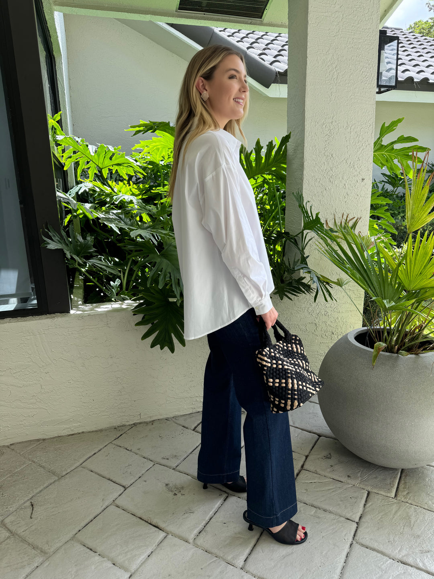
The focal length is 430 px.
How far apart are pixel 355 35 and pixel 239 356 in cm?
190

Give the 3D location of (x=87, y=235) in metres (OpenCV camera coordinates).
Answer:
(-0.75, -0.31, 2.51)

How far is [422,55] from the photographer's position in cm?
812

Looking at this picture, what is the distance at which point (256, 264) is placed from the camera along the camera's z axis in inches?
54.6

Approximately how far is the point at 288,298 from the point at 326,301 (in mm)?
208

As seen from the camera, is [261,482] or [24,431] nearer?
[261,482]

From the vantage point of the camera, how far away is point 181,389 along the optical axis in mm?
2520

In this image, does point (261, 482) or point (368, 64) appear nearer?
point (261, 482)

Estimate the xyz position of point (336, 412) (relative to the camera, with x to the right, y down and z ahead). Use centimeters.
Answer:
(55, 57, 201)

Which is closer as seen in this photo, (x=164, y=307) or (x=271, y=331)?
(x=164, y=307)

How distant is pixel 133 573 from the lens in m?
1.53

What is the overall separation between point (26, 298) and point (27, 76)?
106 centimetres

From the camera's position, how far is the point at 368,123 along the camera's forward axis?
95.9 inches

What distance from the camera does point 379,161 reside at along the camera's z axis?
291cm

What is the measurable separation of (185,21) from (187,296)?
258cm

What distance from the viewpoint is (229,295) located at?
4.75 ft

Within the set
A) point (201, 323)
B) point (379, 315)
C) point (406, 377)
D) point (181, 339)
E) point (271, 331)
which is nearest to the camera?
point (201, 323)

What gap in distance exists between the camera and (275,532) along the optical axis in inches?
64.2

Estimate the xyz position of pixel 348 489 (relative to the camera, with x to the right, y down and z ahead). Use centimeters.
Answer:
(58, 89, 192)

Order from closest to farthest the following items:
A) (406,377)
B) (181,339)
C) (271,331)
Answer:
(406,377), (181,339), (271,331)

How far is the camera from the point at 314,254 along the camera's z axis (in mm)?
2533

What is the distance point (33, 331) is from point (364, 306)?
8.71 feet

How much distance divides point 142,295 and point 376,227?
1661 millimetres
